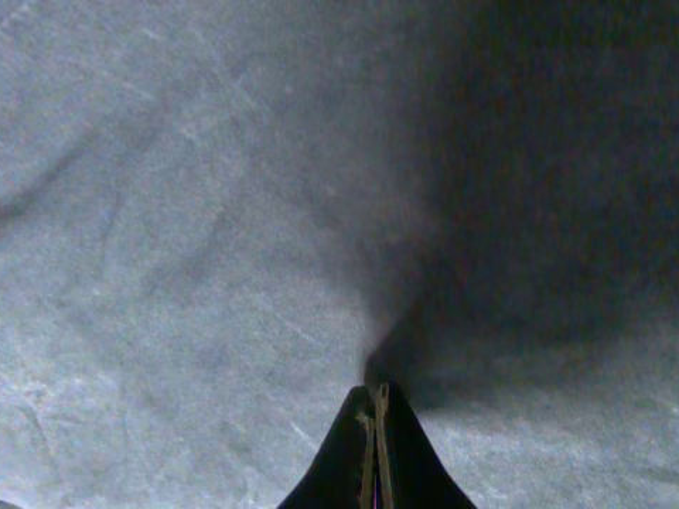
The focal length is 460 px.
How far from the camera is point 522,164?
89 millimetres

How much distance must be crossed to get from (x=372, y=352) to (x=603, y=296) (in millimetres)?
55

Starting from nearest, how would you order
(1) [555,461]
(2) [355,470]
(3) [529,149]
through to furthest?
(2) [355,470] < (3) [529,149] < (1) [555,461]

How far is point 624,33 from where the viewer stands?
6.7 cm

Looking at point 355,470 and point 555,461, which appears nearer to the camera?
point 355,470

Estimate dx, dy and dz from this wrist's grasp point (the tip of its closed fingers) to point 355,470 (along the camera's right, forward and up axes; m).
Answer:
(-0.004, -0.033, 0.005)

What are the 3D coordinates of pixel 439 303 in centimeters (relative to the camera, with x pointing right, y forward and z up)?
(2.3, 10.6, -1.1)

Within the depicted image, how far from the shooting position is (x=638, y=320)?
0.292 ft

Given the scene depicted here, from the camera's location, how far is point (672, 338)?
0.287 feet

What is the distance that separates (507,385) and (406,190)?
0.168ft

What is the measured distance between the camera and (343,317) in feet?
0.386

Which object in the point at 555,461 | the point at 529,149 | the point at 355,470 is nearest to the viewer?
the point at 355,470

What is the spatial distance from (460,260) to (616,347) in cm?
3.7

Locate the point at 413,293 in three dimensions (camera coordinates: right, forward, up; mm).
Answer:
(18, 108, -9)

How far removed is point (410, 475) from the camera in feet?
0.196

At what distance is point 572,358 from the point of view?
96 millimetres

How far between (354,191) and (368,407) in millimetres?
49

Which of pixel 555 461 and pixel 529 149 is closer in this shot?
pixel 529 149

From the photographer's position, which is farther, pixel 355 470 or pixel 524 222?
pixel 524 222

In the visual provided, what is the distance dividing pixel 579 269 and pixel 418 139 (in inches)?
1.71

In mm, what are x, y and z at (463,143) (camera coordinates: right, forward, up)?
(26, 94, 23)

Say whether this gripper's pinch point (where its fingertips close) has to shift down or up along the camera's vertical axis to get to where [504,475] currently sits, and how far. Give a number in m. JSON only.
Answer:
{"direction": "down", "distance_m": 0.022}

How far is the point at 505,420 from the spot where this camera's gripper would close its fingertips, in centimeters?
3.6

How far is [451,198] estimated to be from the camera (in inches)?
3.90

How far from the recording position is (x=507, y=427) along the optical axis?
0.109m
